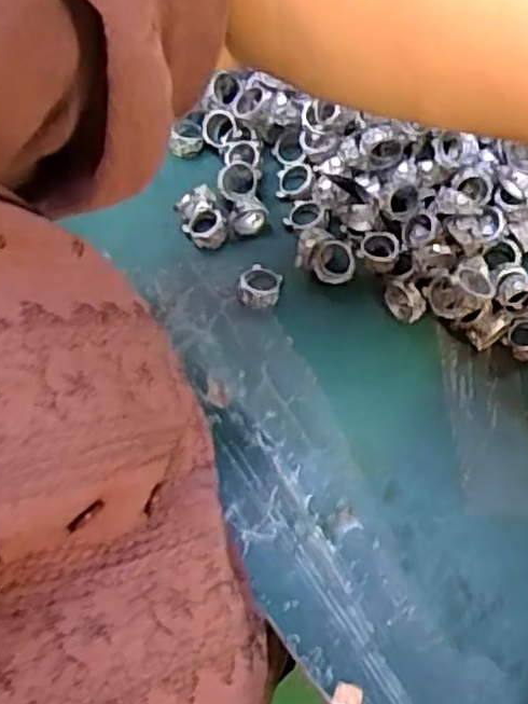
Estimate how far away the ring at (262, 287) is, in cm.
41.4
